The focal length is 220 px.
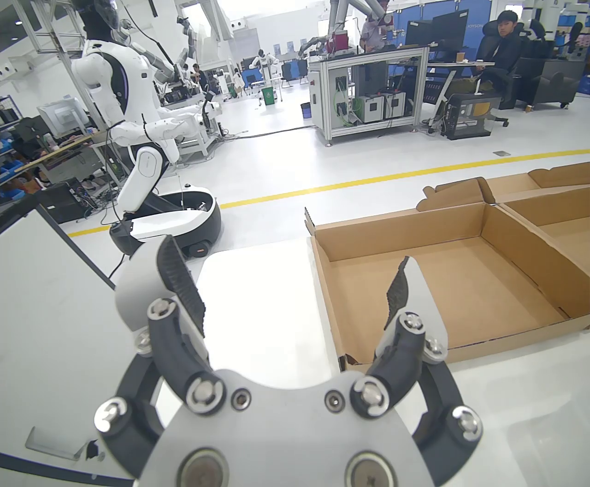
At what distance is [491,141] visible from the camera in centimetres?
222.4

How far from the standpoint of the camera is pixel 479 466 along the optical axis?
17.8 centimetres

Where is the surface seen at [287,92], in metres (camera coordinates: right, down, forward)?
(0.054, -3.980, 5.612)

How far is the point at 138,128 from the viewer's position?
102.6cm

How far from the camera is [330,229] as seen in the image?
15.67 inches

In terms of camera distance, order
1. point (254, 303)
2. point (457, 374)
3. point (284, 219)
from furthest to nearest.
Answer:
point (284, 219) > point (254, 303) > point (457, 374)

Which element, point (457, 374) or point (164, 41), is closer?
point (457, 374)

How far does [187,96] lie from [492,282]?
4.03 m

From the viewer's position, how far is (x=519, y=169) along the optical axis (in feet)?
5.84

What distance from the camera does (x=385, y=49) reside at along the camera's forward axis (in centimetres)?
237.2

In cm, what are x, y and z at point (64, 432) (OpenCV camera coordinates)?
(-40.5, 34.0, 35.0)

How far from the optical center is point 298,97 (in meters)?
5.03

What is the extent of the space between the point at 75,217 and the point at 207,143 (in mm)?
1991

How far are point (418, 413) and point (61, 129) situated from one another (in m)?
4.29

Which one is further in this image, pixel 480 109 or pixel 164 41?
pixel 164 41

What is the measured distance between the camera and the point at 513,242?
327mm

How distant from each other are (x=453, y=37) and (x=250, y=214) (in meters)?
2.82

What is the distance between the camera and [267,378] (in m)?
0.28

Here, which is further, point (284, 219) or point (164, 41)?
point (164, 41)

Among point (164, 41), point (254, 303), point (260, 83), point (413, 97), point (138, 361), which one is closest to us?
point (138, 361)

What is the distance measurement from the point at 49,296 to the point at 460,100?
11.391 feet

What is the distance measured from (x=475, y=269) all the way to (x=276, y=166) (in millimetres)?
2489

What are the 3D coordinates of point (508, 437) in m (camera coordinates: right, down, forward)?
(0.221, 0.190, 0.187)
